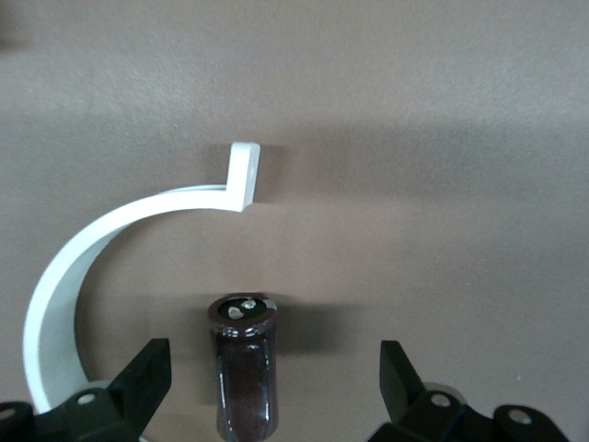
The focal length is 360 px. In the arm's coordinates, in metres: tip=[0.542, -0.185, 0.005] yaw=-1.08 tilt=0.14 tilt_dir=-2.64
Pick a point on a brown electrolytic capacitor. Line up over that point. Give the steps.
Brown electrolytic capacitor: pixel (242, 318)
Where the gripper would land: (275, 359)
Offset right in the image ≈ -0.012 m
Offset up in the image ≈ 0.027 m
Image right, in the arm's axes = (cos(yaw), sin(yaw)) = (cos(-1.08), sin(-1.08)) = (0.471, -0.882)
Image up, in the arm's axes = (-sin(yaw), cos(yaw)) = (0.882, 0.471)
Move = offset right × image right + offset up × image up = -0.012 × (0.471, -0.882) + 0.027 × (0.882, 0.471) = (0.018, 0.023) m
New position = tip + move = (0.542, -0.185) + (0.018, 0.023) = (0.560, -0.162) m
Length of the move = √(0.018² + 0.023²) = 0.029 m
Already lined up (within 0.02 m)? 0.029 ≥ 0.02, so no
